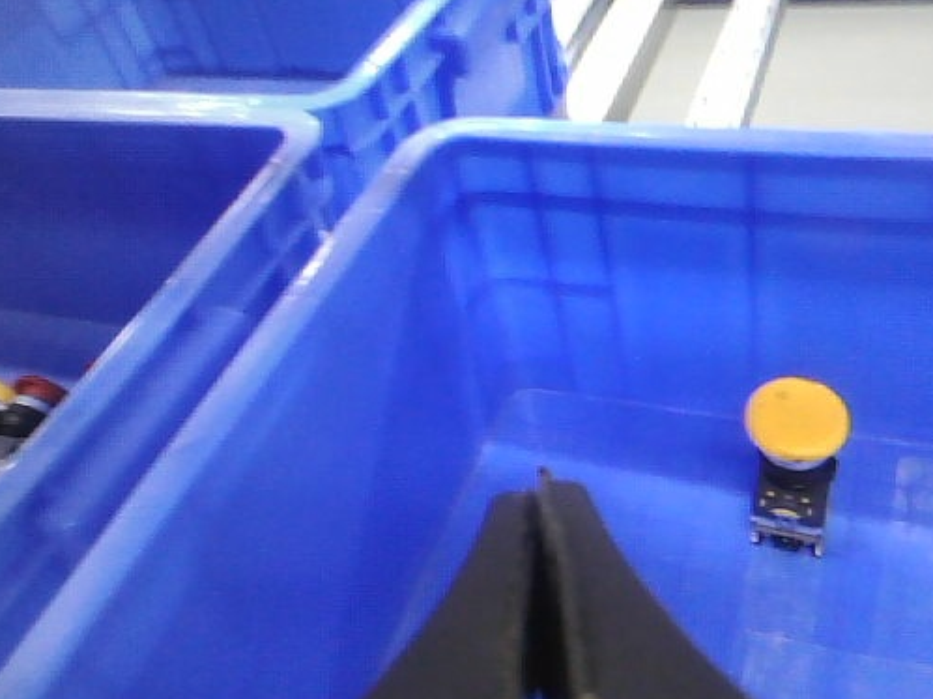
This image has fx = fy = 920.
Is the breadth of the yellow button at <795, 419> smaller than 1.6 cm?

no

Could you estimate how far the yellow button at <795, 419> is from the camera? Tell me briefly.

The estimated depth of the yellow button at <795, 419> from the camera is 35.2 cm.

